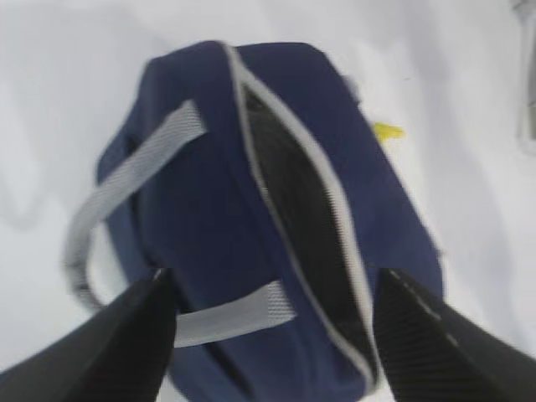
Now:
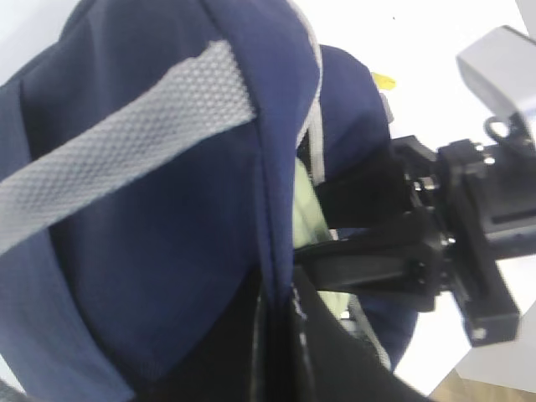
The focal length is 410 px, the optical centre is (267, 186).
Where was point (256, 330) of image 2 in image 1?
on the gripper
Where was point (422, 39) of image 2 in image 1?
[429, 87]
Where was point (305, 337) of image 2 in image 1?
on the gripper
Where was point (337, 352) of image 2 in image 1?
on the gripper
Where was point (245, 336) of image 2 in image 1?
on the gripper
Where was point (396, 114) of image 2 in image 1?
[403, 150]
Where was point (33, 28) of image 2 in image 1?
[104, 85]
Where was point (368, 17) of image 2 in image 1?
[376, 70]
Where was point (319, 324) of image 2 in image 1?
on the gripper
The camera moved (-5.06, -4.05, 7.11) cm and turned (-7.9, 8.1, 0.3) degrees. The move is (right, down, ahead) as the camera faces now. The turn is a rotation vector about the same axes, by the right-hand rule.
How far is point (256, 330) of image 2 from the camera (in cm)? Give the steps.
Match in image 1: it moves with the camera, so can't triangulate
Depth by eye ≈ 8.2 cm
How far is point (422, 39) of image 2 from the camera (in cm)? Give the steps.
Match in image 1: (429, 87)
Lens distortion: small
Without the rotation = (429, 87) rotated by (7.9, -8.1, -0.3) degrees = (370, 30)
Disparity in x = 370 − 422 = -52 px
Pixels from centre = 370 − 267 = 103 px
Depth = (focal length × move right − pixels from centre × move ahead) / disparity = (410 × (-5.06) − 103 × 7.11) / (-52) = (-2074.6 − 732.33) / (-52) = -2806.93 / (-52) = 54.0 cm
